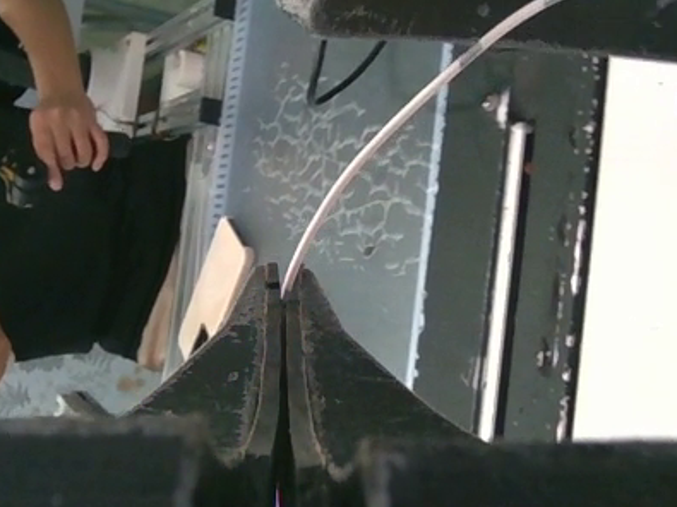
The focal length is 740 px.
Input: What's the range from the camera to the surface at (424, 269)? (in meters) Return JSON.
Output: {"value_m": 0.498}
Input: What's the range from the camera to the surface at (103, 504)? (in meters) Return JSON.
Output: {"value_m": 0.031}
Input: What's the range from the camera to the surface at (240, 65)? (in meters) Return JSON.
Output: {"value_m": 0.786}
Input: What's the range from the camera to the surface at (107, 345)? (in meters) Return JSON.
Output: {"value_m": 1.142}
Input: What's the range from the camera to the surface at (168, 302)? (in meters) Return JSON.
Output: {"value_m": 1.072}
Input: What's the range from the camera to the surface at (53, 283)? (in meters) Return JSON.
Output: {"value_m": 1.075}
